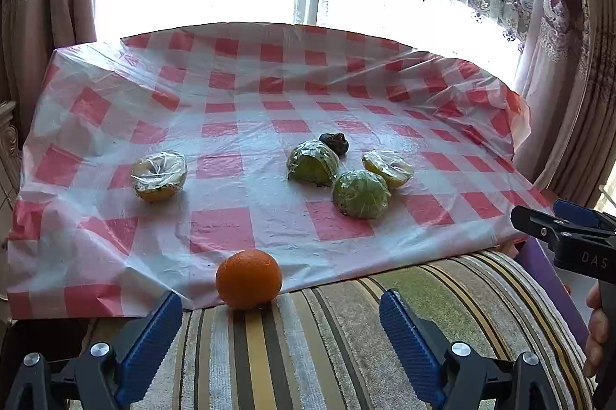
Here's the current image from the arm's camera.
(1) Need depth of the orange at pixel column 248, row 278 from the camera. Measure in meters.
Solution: 0.166
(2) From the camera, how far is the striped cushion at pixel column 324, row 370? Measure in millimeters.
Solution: 130
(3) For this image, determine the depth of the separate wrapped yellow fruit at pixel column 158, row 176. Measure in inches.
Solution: 9.9
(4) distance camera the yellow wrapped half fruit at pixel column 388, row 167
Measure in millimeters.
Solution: 292
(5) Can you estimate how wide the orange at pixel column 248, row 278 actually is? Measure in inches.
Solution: 1.7
